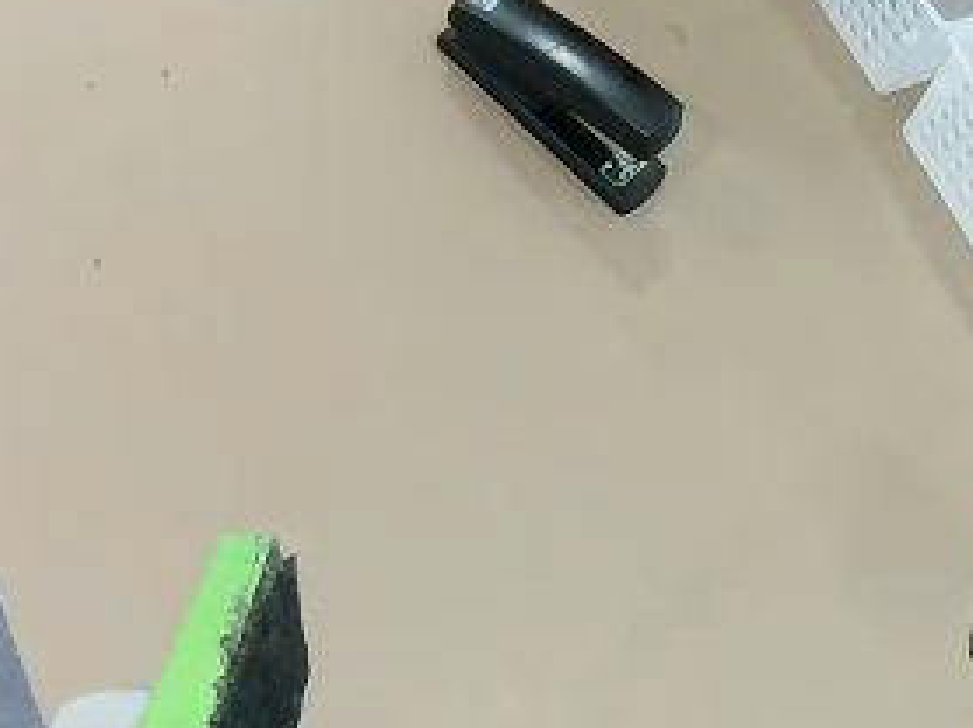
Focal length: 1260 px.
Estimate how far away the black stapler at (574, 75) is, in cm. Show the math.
True span ≈ 5.4 cm
Edges: (526, 129), (604, 43)
Span in the image = sqrt((604 - 526)^2 + (129 - 43)^2) = 116 px
Distance = focal length * true span / span in the image = 1260 * 5.4 / 116 = 58.7 cm
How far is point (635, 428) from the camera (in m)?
0.510
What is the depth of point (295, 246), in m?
0.509
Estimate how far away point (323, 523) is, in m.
0.455
